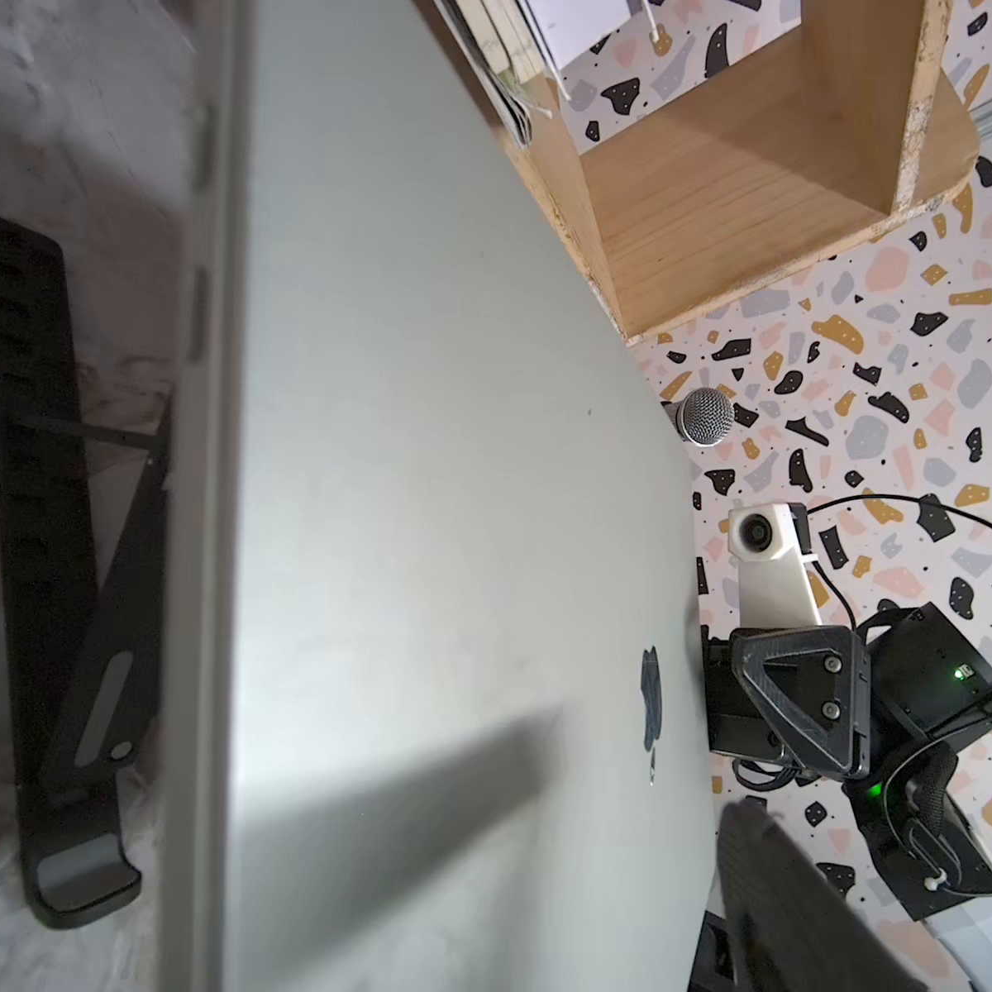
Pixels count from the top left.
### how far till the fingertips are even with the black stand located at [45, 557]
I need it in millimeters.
133 millimeters forward.

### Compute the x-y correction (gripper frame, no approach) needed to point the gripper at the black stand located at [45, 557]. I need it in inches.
The gripper should go 8.1 inches to the left and 1.1 inches down.

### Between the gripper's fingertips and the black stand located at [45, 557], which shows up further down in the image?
In the image, the gripper's fingertips appear further down.

